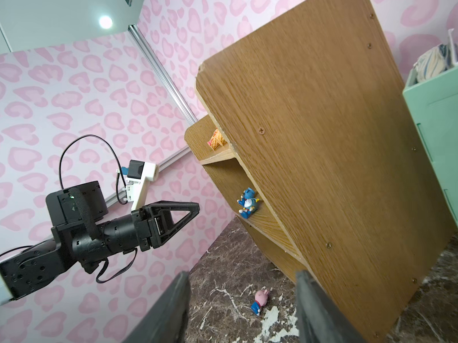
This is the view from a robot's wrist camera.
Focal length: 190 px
(1) From where the fingers are now, what move reaches the chubby pink figurine? Give all three directions. (in mm) No need to be exact.
Solution: right: 42 / down: 332 / forward: 205
(2) How far laterally do the gripper fingers have to travel to be aligned with the small blue toy located at (x=248, y=201), in mm? No need to be exact.
Solution: right: 12
